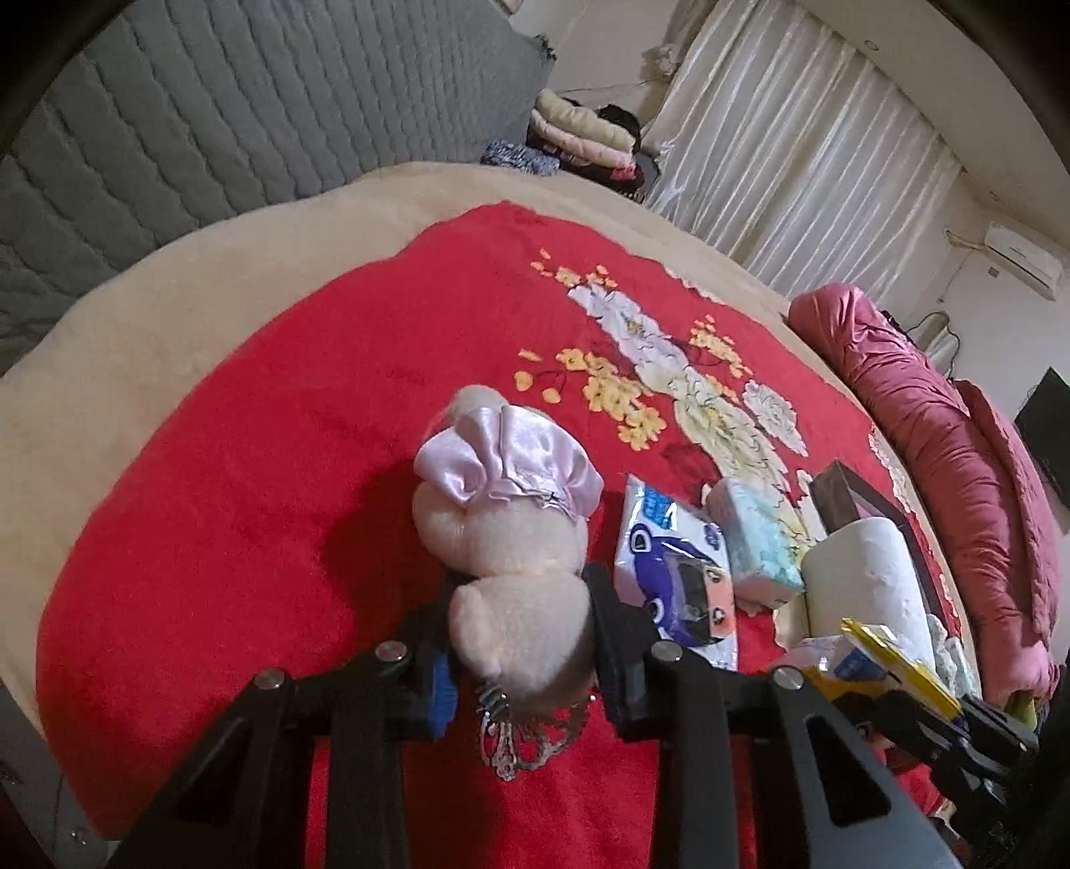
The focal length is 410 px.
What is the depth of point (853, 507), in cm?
29.6
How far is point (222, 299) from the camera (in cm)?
21.1
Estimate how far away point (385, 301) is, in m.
0.256
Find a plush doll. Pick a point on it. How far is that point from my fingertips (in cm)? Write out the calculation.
Where the fingertips would meet: at (530, 574), depth ~ 13.1 cm
Plush doll: at (507, 496), depth ~ 11.4 cm
Ahead = object depth - fingertip depth = 11.4 - 13.1 = -1.7 cm
Right of the fingertips ~ -0.6 cm
Down from the fingertips ~ -2.7 cm
Distance = sqrt(ahead**2 + right**2 + down**2) = sqrt((-1.7)**2 + (-0.6)**2 + (-2.7)**2) = 3.2 cm
